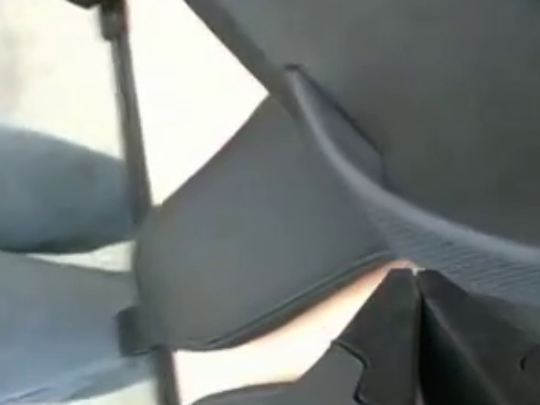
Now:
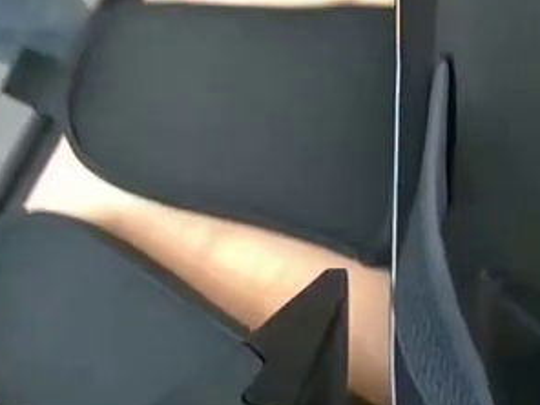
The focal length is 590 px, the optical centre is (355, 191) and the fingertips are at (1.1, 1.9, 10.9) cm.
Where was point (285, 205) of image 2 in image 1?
[327, 259]
